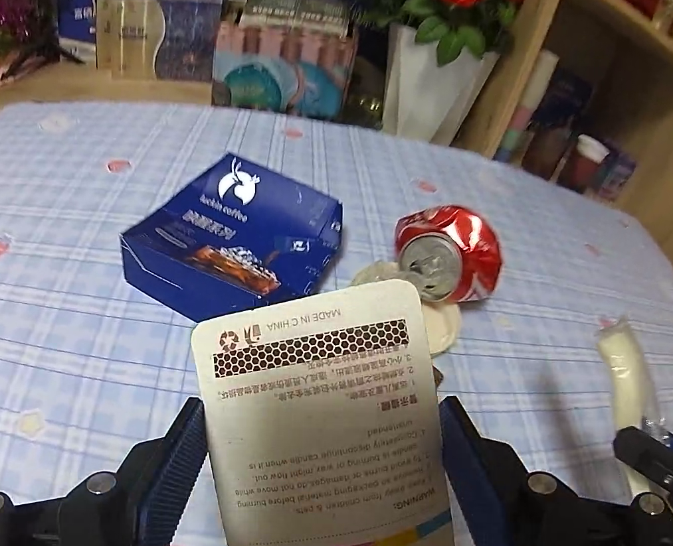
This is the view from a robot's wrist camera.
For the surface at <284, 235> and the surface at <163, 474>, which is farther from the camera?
the surface at <284, 235>
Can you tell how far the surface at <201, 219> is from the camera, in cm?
32.0 cm
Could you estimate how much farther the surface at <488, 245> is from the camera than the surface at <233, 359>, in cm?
23.7 cm
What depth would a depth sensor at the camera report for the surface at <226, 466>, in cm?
10.1 cm
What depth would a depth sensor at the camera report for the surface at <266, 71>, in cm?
52.1 cm
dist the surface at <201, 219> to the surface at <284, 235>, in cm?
6.9 cm
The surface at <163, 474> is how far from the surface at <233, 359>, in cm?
4.1 cm
